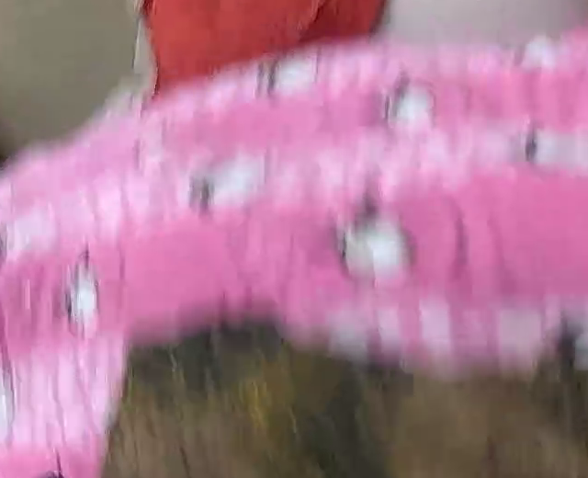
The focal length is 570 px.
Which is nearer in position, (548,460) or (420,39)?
(548,460)

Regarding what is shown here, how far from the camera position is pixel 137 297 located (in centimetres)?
31.1

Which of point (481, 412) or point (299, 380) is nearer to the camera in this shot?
point (481, 412)

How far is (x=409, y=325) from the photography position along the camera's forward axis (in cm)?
22.3

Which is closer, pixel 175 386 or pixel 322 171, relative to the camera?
pixel 175 386

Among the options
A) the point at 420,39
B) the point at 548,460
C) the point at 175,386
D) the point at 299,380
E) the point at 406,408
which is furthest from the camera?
the point at 420,39

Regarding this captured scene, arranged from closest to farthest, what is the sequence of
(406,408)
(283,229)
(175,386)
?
(406,408), (175,386), (283,229)

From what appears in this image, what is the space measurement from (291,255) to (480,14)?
0.501 meters

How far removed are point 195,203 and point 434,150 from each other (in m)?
0.144

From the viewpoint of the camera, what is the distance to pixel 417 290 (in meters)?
0.232

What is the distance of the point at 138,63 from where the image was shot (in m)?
1.047

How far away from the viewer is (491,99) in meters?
0.336

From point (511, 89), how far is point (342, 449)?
0.260 m

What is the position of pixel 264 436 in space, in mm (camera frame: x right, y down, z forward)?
(-13, 75, 208)

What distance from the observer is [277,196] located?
12.52 inches

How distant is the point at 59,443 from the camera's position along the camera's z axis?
29.5cm

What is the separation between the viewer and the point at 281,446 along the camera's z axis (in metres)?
0.202

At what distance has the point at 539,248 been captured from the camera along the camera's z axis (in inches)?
8.66

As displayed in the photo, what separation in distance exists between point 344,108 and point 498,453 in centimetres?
27.4

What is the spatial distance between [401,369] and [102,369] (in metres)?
0.179

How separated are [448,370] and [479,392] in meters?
0.015

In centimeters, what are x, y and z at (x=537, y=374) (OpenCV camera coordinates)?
(8.6, 4.6, 18.1)

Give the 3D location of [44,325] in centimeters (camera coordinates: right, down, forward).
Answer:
(-17.2, 4.9, 35.7)
